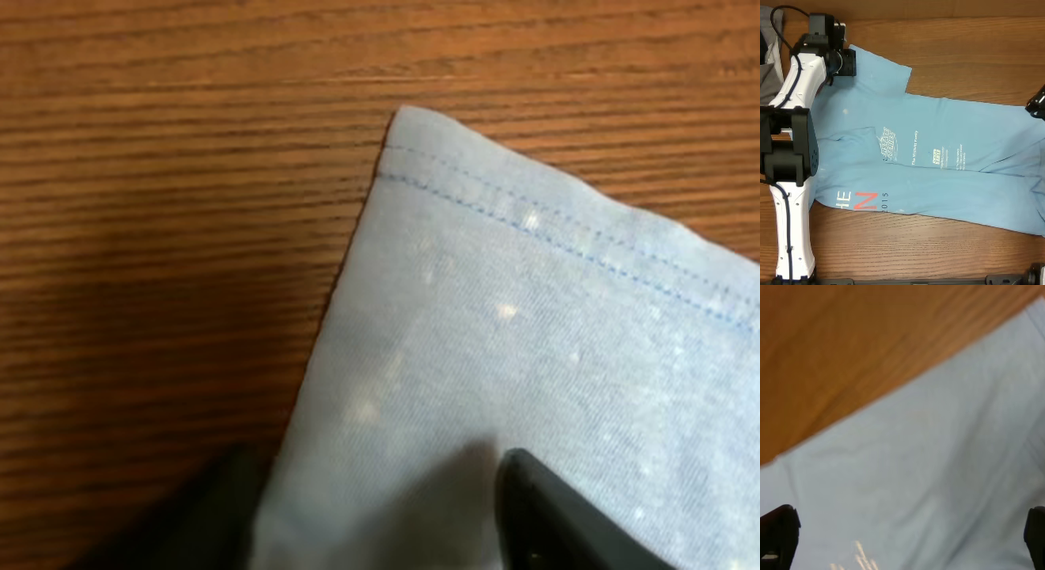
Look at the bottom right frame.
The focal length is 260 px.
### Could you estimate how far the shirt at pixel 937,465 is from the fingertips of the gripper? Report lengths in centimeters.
about 16.0 cm

